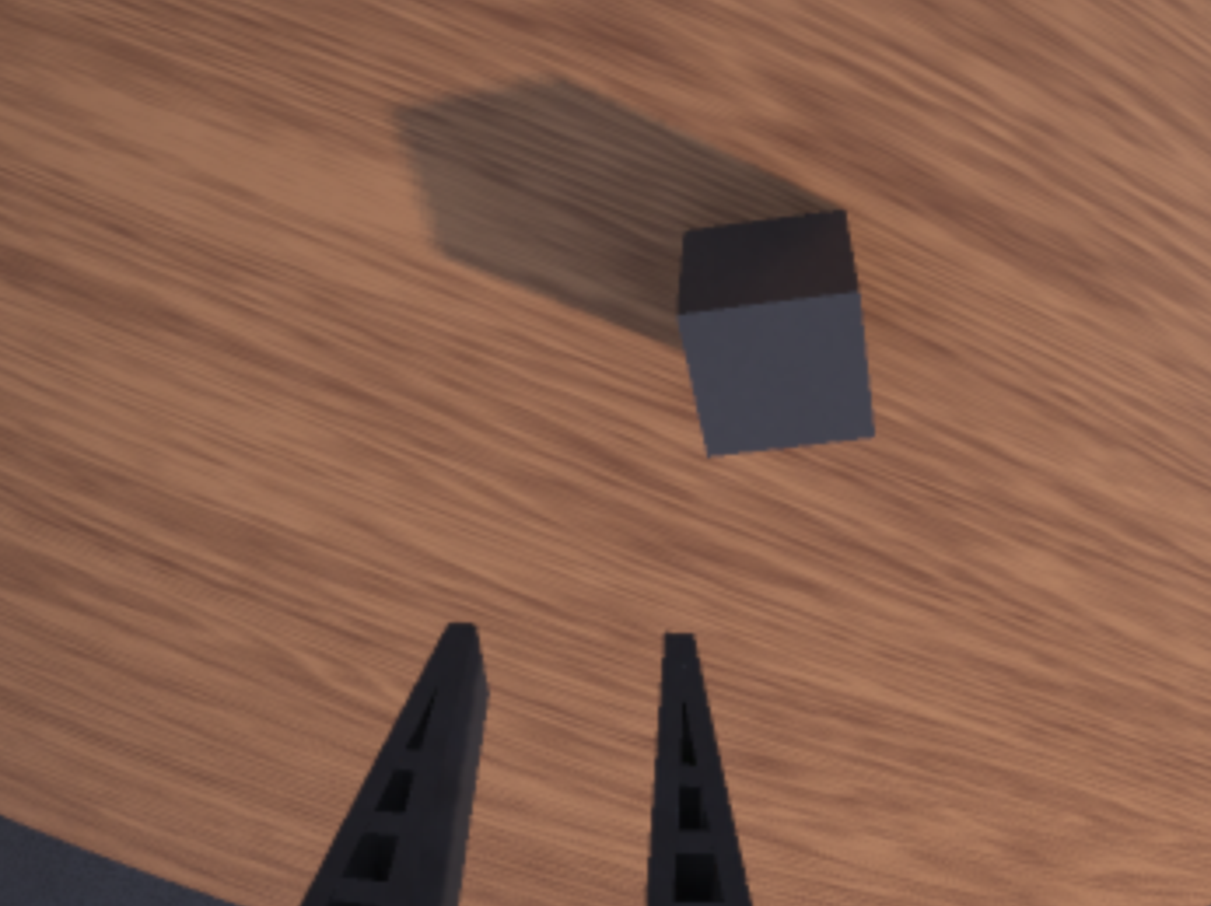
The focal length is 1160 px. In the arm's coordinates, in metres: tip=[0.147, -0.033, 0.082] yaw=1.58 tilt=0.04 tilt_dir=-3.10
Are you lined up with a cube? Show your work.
Cube: at (775, 334)
Spot straight below the gripper: (644, 197)
Gap right in the image ≈ 0.029 m
Gap up in the image ≈ -0.012 m
Image right, in the arm's axes = (cos(yaw), sin(yaw)) = (cos(1.58), sin(1.58)) = (-0.009, 1.000)
Image up, in the arm's axes = (-sin(yaw), cos(yaw)) = (-1.000, -0.009)
Move = gap right × image right + gap up × image up = 0.029 × (-0.009, 1.000) + (-0.012) × (-1.000, -0.009) = (0.012, 0.029) m
Goal = tip + move = (0.147, -0.033) + (0.012, 0.029) = (0.159, -0.004) m
Distance to move = √(0.012² + 0.029²) = 0.031 m
Lined up (within 0.02 m)? 0.031 ≥ 0.02, so no
